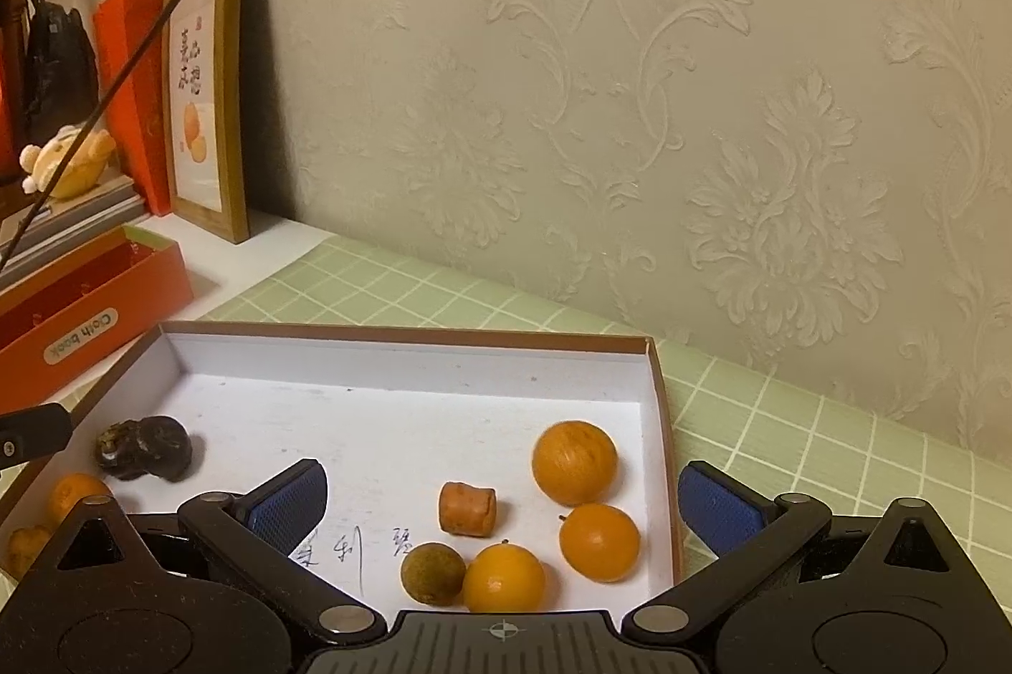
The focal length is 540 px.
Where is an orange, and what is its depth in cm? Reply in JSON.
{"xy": [574, 456], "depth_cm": 22.2}
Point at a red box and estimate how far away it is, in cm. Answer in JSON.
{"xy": [56, 324], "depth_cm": 31.2}
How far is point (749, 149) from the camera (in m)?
0.27
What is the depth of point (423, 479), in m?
0.25
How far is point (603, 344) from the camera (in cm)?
27.3
